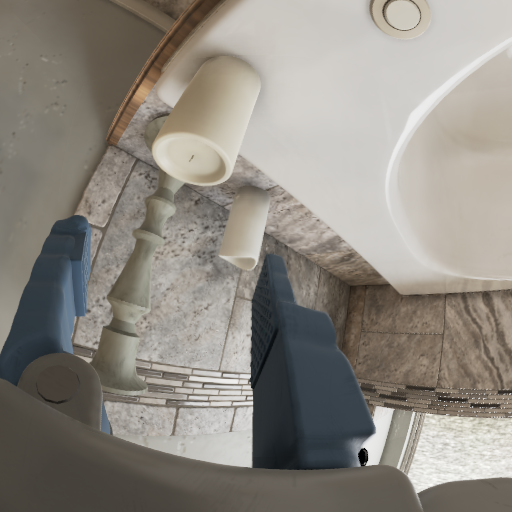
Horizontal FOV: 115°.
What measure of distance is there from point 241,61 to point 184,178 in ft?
0.413

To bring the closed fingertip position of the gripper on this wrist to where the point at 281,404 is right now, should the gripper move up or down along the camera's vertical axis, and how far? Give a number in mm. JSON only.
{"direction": "down", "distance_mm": 24}

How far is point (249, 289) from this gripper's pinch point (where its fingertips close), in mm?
506

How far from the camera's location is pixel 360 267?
811 mm

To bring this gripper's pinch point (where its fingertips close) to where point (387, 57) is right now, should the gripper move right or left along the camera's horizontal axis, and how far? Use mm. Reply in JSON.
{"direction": "right", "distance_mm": 114}

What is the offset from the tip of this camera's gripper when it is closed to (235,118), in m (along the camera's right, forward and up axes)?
(-0.017, 0.035, 0.119)

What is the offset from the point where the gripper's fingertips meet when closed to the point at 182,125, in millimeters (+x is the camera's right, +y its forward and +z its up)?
(-52, 13, 103)

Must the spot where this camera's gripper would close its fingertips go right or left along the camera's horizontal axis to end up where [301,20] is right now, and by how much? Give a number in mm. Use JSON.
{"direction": "right", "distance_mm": 36}

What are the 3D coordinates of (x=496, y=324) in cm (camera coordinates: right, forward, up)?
(79.5, 55.6, -22.6)

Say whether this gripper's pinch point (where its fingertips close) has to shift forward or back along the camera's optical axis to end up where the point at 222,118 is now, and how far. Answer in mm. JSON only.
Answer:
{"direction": "forward", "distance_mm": 25}

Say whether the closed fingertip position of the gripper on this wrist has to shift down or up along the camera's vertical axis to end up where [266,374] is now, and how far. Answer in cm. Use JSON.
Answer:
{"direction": "down", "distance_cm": 2.6}

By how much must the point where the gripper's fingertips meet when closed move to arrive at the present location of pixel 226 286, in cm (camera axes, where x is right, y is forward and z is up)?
(-7.0, 45.2, -6.0)

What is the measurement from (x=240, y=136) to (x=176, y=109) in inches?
2.21

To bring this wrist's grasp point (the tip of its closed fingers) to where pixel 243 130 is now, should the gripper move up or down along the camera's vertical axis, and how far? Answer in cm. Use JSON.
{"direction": "up", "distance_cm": 11.6}

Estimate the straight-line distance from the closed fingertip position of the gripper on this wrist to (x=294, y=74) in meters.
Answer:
0.198

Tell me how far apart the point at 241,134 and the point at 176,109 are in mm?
57

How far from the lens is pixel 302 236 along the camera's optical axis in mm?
680

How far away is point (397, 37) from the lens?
0.425ft

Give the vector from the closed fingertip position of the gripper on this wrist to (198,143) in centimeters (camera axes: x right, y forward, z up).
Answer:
(-4.3, 2.9, 9.5)

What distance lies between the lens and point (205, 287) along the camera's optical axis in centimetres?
55.6
